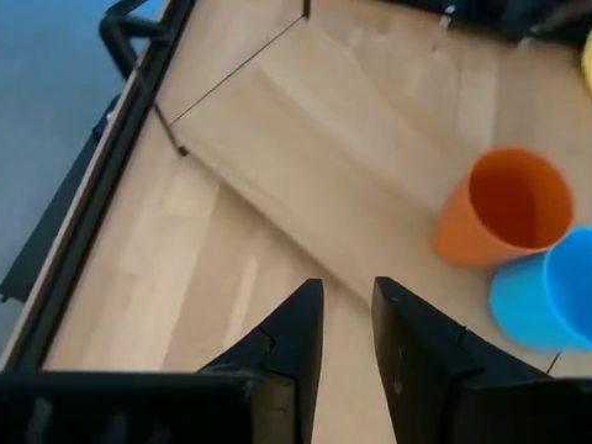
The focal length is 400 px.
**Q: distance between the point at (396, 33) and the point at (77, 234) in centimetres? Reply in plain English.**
I'd say 43.3 cm.

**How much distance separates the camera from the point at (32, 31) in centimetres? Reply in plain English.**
I'd say 150.0 cm.

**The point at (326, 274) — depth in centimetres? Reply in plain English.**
It's roughly 39.7 cm from the lens.

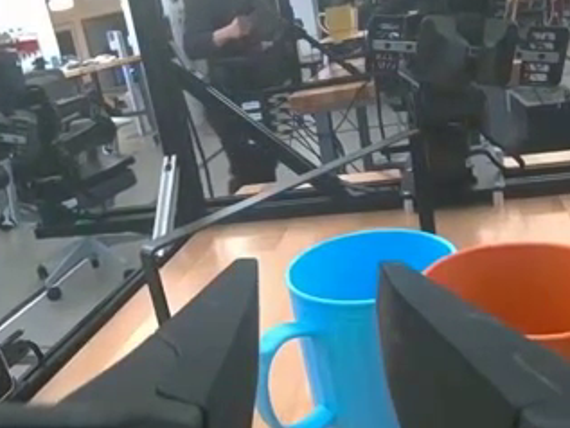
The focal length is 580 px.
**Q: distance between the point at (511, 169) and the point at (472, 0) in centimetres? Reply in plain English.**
I'd say 27.1 cm.

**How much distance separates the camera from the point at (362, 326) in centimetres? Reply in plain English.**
I'd say 25.5 cm.

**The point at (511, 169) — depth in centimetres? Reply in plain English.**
It's roughly 77.5 cm from the lens.

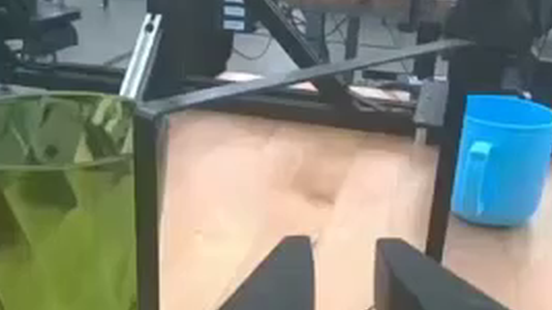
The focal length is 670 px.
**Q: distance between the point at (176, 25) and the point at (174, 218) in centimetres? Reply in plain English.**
I'd say 32.0 cm.

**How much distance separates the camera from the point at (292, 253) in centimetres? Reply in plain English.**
I'd say 10.1 cm.

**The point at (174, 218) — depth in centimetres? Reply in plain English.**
It's roughly 53.9 cm from the lens.

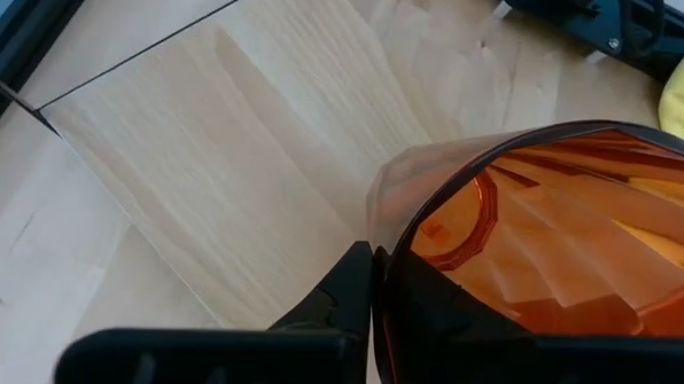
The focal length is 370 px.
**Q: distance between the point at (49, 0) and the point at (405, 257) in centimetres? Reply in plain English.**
I'd say 29.8 cm.

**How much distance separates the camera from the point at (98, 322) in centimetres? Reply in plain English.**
I'd say 21.9 cm.

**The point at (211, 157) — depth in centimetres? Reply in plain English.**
It's roughly 21.7 cm from the lens.

